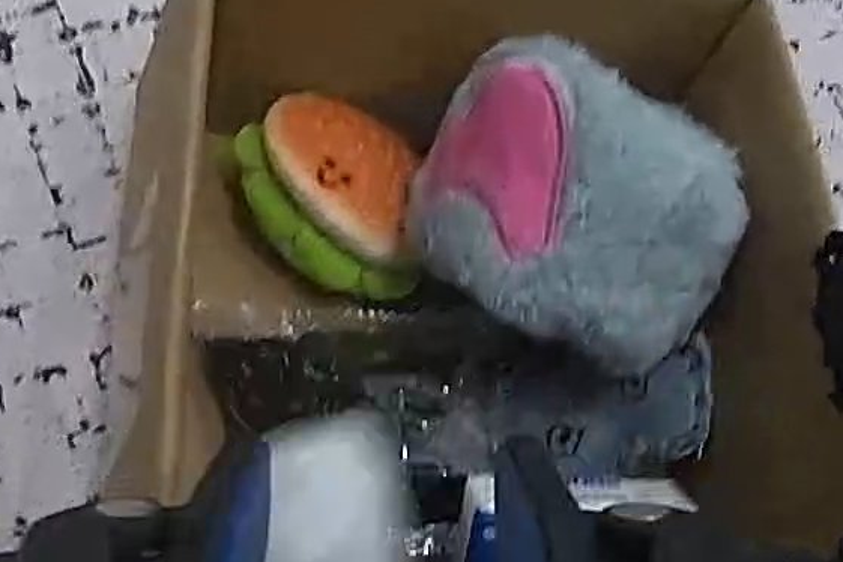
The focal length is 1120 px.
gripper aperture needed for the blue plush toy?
3.1 inches
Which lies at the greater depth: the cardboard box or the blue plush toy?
The cardboard box
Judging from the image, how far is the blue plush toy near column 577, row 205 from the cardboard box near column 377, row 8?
3.2 inches
